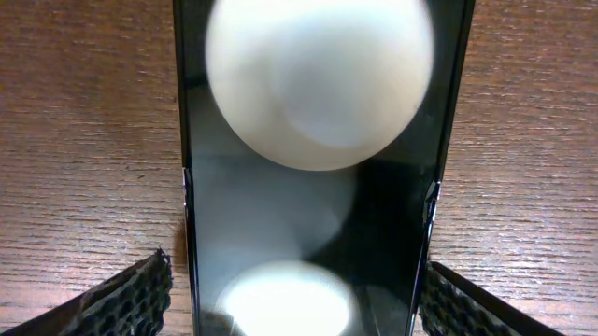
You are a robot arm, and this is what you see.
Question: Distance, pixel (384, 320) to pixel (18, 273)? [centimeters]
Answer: 12.8 centimeters or so.

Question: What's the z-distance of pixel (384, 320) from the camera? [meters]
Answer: Looks like 0.099 meters.

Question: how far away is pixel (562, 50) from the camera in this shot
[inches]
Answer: It's 3.1 inches away.

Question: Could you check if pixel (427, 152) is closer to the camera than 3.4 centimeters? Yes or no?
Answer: no

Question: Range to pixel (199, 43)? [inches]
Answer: 3.0 inches.

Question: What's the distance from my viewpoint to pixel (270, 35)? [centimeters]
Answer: That's 7.3 centimeters.

